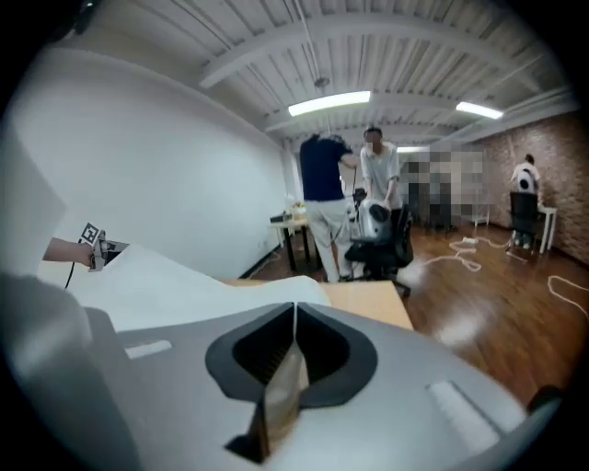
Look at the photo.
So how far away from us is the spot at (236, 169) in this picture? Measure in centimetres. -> 195.9 centimetres
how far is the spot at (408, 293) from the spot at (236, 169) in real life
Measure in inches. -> 107.5 inches
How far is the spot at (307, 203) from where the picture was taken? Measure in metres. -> 1.236 metres
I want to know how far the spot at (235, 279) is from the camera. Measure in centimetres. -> 181.1 centimetres
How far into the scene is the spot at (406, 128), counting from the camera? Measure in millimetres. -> 2774 millimetres
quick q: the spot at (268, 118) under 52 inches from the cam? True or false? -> false
